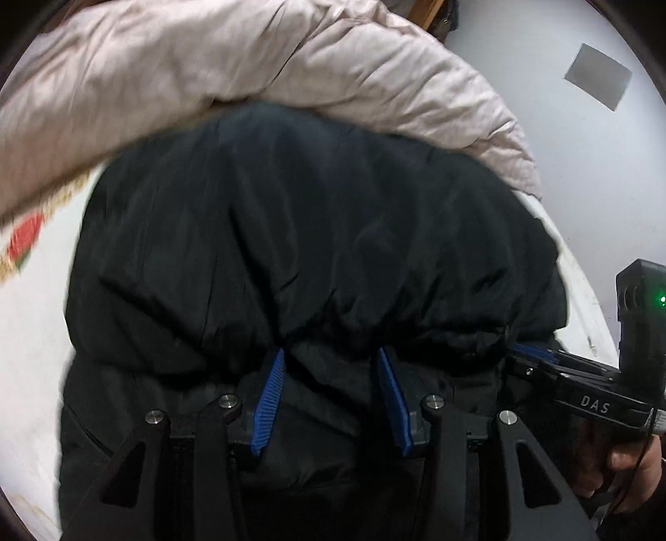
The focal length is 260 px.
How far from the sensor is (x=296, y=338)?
11.3 cm

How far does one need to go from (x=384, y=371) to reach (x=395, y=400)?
0.061ft

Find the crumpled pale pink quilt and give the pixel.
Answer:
[208, 71]

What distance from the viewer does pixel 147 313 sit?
0.091m

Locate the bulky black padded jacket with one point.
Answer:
(316, 250)

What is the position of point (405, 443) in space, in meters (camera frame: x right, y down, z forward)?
(0.023, 0.047, 0.063)

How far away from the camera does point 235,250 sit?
0.107 metres

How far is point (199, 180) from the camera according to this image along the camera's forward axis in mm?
105

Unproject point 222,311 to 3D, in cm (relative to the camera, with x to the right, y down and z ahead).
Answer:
(-4.5, 1.1, 9.9)

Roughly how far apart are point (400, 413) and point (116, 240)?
5.42 inches

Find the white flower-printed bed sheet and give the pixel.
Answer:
(29, 333)

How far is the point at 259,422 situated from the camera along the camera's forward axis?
72 mm

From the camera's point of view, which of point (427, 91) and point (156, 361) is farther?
point (427, 91)

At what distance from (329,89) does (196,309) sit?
40.8cm

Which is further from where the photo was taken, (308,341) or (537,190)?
(537,190)

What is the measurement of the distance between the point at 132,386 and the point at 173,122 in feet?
1.112

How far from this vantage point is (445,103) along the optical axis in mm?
347

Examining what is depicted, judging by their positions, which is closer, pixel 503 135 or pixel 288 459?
pixel 288 459

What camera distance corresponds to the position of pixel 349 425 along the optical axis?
111mm

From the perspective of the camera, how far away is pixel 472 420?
6.8 centimetres
